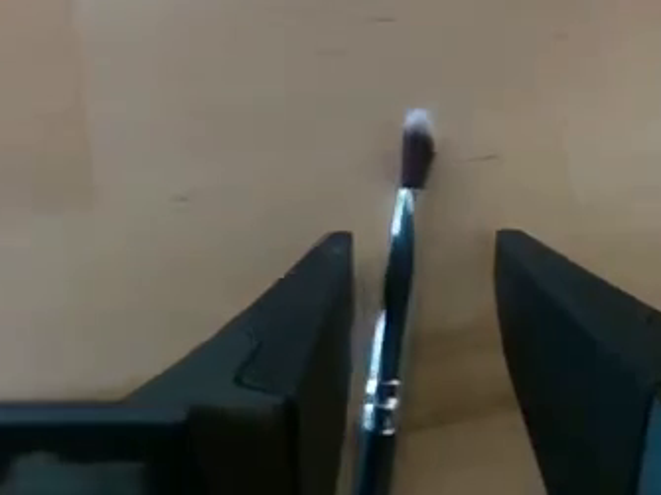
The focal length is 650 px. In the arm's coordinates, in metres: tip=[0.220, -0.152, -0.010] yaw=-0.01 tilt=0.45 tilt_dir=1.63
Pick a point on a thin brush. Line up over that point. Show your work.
Thin brush: pixel (381, 407)
Going straight down, the gripper lands at: (433, 257)
Gap right in the picture ~ -0.010 m
Gap up in the picture ~ -0.027 m
Picture right, in the arm's axes = (cos(yaw), sin(yaw)) = (cos(-0.01), sin(-0.01)) = (1.000, -0.010)
Picture up, in the arm's axes = (-sin(yaw), cos(yaw)) = (0.010, 1.000)
Move = gap right * picture right + gap up * picture up = -0.010 * (1.000, -0.010) + (-0.027) * (0.010, 1.000) = (-0.010, -0.027) m
New position = tip + move = (0.220, -0.152) + (-0.010, -0.027) = (0.210, -0.179) m
Distance to move = sqrt((-0.010)**2 + (-0.027)**2) = 0.029 m
Lined up already (within 0.02 m)? 0.029 >= 0.02, so no
